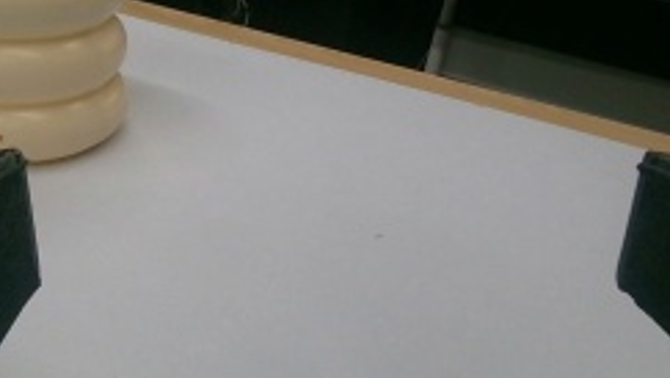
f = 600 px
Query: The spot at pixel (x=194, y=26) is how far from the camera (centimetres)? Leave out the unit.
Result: 54.4
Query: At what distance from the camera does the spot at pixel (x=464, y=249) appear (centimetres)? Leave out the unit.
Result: 27.9
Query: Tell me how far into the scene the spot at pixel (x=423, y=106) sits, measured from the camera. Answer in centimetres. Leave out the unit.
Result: 40.5
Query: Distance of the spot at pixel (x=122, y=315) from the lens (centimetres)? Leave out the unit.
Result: 21.4
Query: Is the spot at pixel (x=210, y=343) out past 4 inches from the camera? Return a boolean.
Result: true
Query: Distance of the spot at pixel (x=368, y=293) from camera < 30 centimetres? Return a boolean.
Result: true
